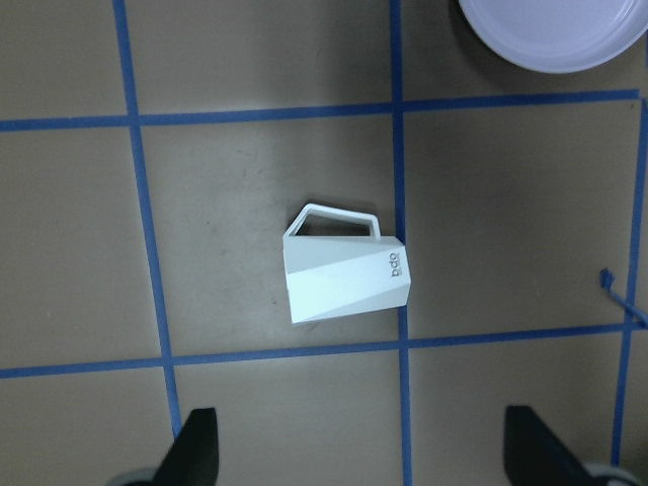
is the gripper right of the plate at (545, 35)
True or false?
false
Determine if the end effector, advanced 550 mm along its pointing direction, would still be short of the plate at (545, 35). True or false?
false
Give the vertical distance between the gripper's pointing direction and the plate at (545, 35) in the hand-mounted camera view.
217 mm up in the tool frame.
